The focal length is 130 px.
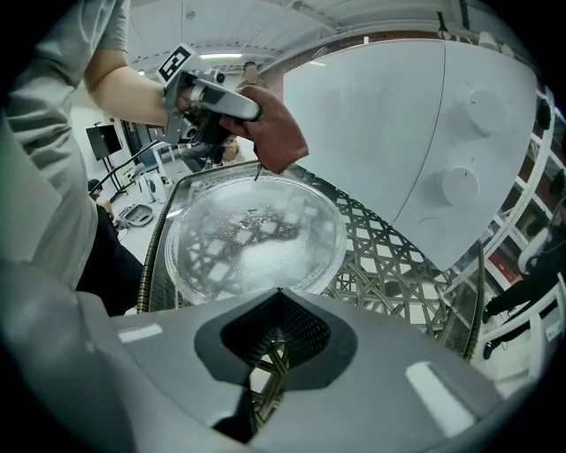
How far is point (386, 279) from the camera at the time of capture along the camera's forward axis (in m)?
0.132

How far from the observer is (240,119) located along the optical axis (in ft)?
0.465

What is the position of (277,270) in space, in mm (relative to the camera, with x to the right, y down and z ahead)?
(-4, 56, 154)

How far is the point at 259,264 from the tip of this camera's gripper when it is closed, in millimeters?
57

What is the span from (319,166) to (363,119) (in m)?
0.133

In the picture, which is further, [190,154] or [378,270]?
[190,154]

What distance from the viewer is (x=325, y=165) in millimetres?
249

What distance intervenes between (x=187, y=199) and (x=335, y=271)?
0.325 m

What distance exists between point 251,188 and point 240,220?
8.9 centimetres

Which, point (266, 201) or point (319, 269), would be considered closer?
point (319, 269)

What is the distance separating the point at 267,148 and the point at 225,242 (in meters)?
0.139

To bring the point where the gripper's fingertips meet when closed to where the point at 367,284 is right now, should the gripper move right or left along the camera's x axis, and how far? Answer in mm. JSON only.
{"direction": "right", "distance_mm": 108}

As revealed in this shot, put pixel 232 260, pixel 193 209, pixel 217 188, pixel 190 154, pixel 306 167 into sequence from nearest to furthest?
pixel 232 260
pixel 193 209
pixel 217 188
pixel 306 167
pixel 190 154

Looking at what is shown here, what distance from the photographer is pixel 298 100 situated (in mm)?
239

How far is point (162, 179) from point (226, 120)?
1.972 meters

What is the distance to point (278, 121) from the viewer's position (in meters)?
0.137

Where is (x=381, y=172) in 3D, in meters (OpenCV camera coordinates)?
(0.138, -0.070, 0.150)

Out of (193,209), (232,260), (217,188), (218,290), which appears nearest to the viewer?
(218,290)

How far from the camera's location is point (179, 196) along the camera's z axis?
0.910ft

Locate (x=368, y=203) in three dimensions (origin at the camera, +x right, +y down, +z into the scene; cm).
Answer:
(13.8, -3.1, 18.7)

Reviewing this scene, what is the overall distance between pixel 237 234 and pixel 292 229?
8.3 cm

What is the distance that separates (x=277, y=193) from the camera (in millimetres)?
263

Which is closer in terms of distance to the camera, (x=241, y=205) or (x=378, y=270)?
(x=378, y=270)

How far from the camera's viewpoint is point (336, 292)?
0.129 metres

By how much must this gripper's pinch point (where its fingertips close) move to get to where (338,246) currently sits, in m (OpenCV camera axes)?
(0.077, -0.025, 0.047)

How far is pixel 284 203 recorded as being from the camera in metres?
0.245

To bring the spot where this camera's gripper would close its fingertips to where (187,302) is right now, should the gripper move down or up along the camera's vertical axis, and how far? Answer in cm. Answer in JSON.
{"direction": "down", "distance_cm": 3.3}
